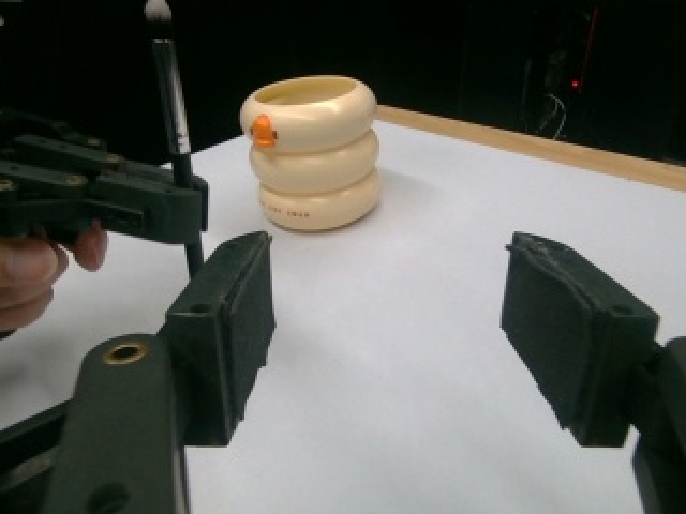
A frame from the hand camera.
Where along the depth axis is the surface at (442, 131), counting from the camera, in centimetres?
56.5 centimetres
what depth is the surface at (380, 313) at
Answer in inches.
11.0 inches
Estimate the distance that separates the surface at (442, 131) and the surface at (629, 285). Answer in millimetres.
340 millimetres
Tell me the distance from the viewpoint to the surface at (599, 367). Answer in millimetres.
73 millimetres
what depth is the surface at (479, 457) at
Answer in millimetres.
197 millimetres
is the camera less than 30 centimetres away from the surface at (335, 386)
yes
